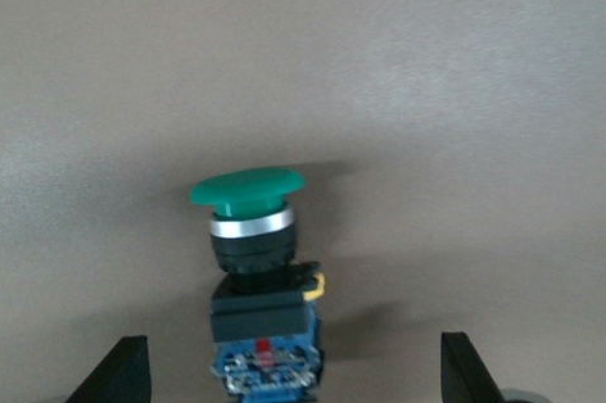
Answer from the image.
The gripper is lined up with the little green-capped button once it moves 1.4 centimeters left and 4.9 centimeters up.
